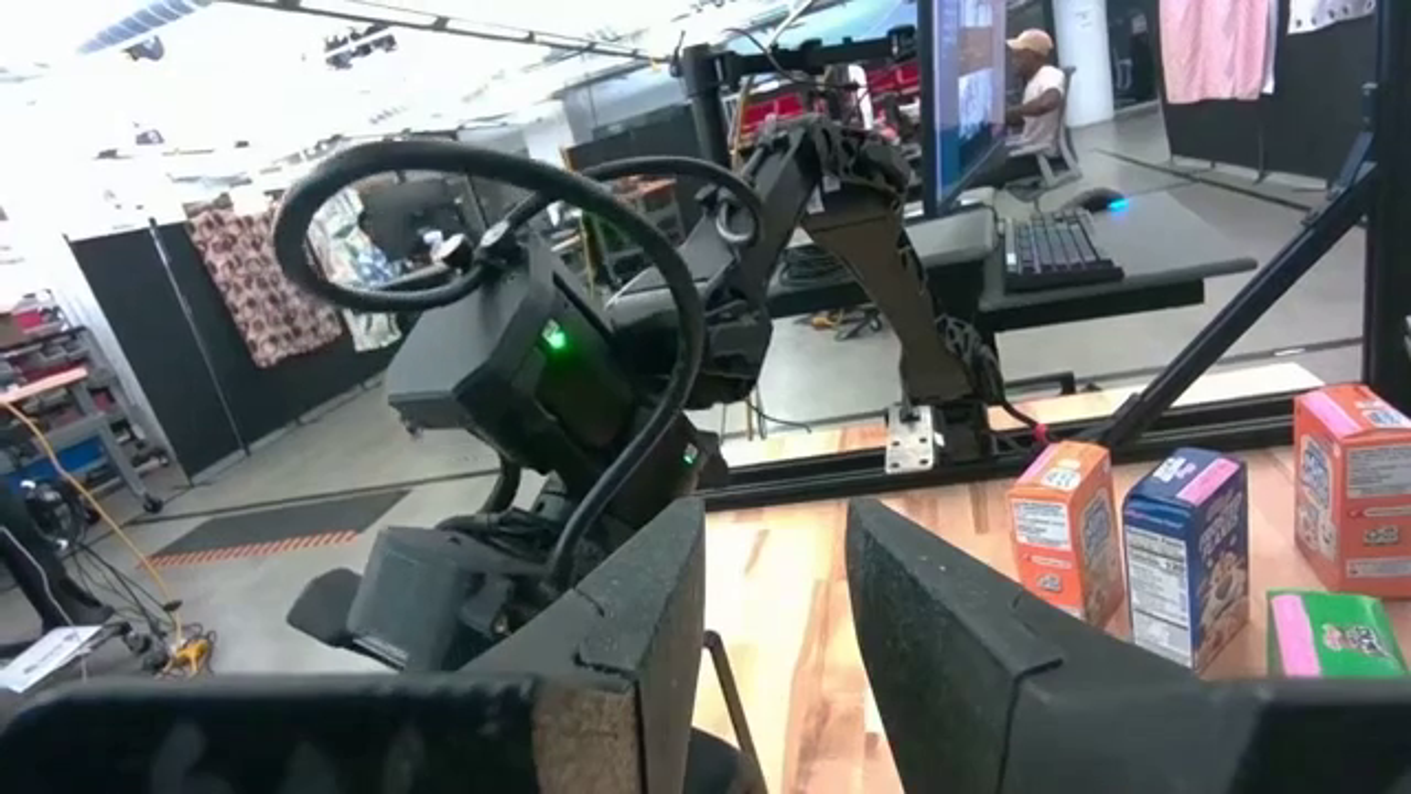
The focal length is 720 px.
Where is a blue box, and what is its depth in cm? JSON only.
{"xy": [1187, 503], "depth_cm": 41.9}
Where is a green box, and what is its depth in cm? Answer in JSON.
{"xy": [1330, 627], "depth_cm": 30.8}
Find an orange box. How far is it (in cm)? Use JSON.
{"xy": [1061, 495], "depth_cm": 46.4}
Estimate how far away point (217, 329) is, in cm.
487.5
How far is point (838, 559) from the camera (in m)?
0.674
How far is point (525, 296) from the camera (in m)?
0.232
